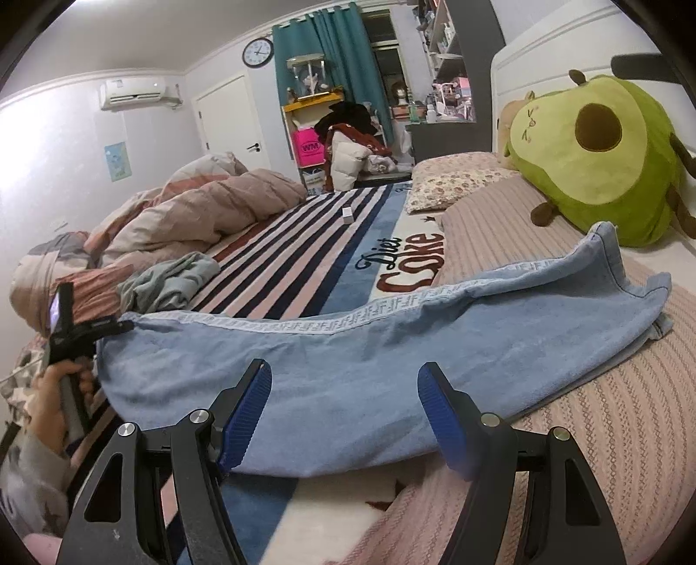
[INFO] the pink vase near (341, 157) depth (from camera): no pink vase visible
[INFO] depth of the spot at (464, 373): 16.4 centimetres
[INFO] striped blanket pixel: (305, 244)
